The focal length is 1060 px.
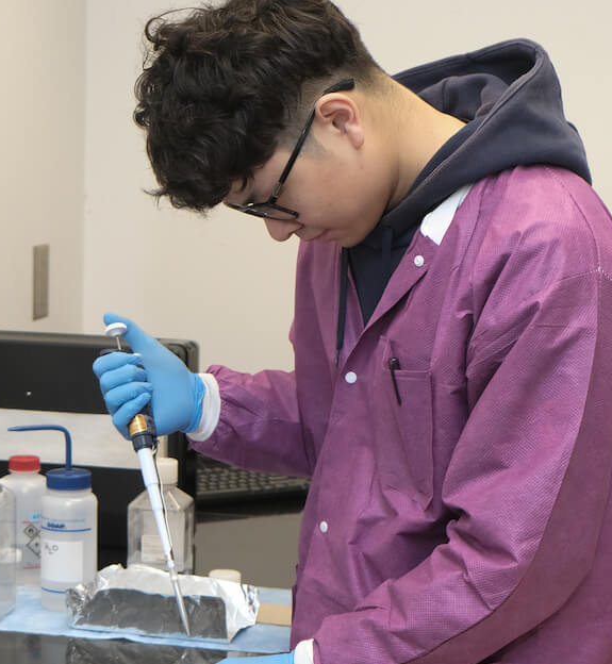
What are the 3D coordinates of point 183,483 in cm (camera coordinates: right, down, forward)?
(-18, 23, 156)

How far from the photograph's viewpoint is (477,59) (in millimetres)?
1194

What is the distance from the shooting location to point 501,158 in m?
1.01

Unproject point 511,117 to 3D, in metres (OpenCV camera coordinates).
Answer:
(0.19, -0.20, 1.01)

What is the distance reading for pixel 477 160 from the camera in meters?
1.01

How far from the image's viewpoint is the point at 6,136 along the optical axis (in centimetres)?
195

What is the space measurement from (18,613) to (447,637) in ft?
1.99

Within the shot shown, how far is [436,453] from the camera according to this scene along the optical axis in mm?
1006

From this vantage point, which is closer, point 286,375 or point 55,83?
point 286,375

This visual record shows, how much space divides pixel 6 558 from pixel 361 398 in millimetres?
530

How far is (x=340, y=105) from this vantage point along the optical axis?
102 cm

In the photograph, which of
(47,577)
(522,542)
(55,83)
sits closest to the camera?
(522,542)

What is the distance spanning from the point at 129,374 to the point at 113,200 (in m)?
1.18

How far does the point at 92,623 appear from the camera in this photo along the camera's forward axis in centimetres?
123

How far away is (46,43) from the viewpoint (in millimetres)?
2114

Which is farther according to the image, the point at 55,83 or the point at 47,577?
the point at 55,83

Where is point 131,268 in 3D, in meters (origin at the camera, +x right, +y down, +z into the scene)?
(-0.39, -0.14, 2.35)

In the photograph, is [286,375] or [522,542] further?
[286,375]

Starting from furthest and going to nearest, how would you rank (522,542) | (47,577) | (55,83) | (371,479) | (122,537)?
(55,83)
(122,537)
(47,577)
(371,479)
(522,542)

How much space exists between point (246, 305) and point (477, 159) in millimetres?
1341

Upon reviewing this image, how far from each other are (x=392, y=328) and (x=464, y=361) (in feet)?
0.31

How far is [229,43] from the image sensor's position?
0.99 meters

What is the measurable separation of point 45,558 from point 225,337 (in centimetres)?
108
